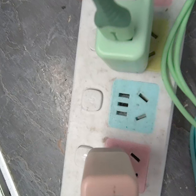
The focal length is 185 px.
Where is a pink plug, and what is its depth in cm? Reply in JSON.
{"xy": [107, 173], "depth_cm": 8.3}
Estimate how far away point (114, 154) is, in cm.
10.3
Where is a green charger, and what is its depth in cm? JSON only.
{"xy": [124, 38], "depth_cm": 8.6}
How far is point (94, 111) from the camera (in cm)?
14.2
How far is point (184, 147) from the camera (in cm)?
15.8
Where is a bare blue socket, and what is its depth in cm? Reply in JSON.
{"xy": [132, 107], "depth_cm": 13.5}
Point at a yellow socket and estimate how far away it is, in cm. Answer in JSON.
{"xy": [160, 32], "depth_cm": 12.9}
